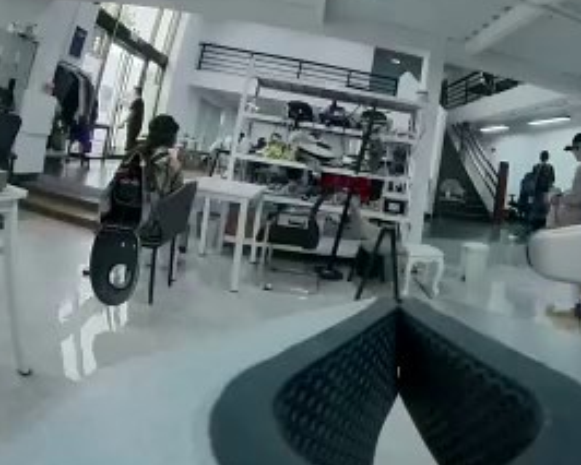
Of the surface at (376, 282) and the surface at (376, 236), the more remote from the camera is the surface at (376, 282).
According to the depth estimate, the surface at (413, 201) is 3.8 meters from the camera.
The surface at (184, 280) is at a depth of 2.8 meters.
